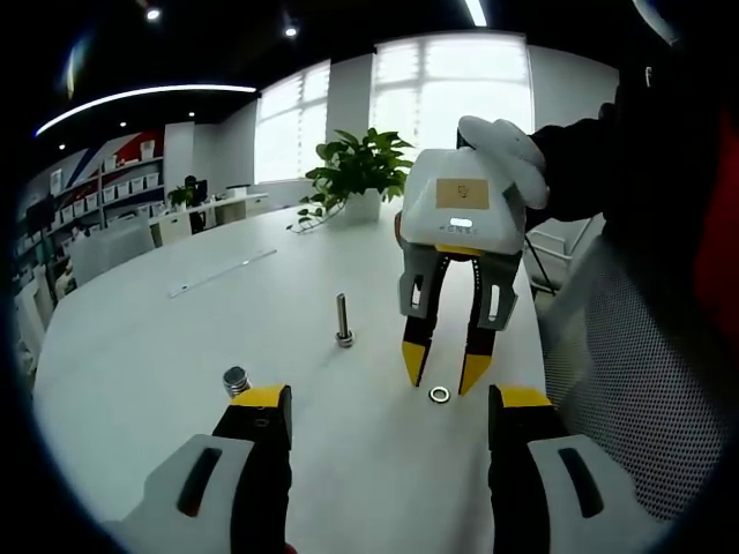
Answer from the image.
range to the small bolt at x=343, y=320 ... 25 cm
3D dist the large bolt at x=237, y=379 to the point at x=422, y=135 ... 278 cm
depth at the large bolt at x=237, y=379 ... 12 cm
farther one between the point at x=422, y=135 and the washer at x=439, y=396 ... the point at x=422, y=135
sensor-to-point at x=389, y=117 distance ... 237 cm
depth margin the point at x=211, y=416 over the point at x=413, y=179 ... 3 cm
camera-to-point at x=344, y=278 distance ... 43 cm
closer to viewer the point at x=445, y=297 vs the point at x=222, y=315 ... the point at x=222, y=315
